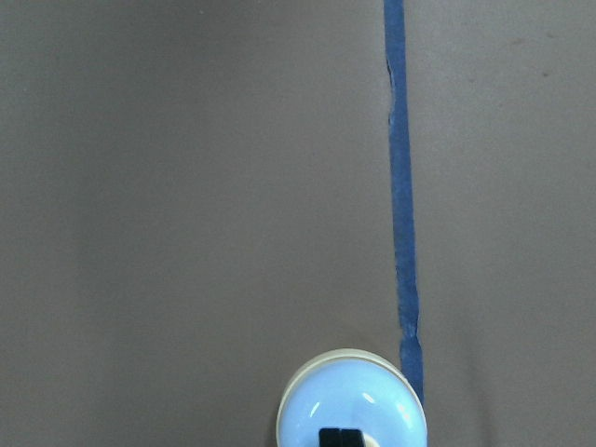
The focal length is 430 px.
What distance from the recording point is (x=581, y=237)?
205mm

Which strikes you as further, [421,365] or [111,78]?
[111,78]

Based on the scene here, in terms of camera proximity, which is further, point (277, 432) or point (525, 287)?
point (525, 287)

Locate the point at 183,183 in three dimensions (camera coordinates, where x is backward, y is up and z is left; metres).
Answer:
(-0.215, 0.019, 0.058)

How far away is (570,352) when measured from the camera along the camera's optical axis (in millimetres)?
198

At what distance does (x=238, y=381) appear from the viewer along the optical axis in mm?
201

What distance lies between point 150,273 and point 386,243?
116 millimetres

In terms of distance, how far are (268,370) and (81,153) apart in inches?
5.65

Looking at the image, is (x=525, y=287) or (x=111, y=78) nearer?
(x=525, y=287)

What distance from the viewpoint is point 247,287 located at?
0.21 m

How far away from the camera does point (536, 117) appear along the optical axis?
214mm

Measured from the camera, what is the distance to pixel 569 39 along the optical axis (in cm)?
21.9

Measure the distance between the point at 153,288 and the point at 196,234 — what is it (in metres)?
0.03

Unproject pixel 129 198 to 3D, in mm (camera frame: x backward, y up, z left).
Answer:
(-215, 12, 85)

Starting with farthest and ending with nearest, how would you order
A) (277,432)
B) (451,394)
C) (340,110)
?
1. (340,110)
2. (451,394)
3. (277,432)

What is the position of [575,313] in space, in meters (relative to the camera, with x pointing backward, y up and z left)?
(-0.201, -0.043, -0.129)

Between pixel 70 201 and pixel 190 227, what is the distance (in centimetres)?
6.3

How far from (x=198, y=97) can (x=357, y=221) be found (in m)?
0.10

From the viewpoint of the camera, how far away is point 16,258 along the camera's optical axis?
0.21 meters

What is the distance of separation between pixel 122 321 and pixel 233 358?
0.06 m

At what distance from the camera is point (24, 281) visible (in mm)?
211

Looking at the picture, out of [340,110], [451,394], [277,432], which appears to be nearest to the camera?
[277,432]

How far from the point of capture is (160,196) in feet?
0.70
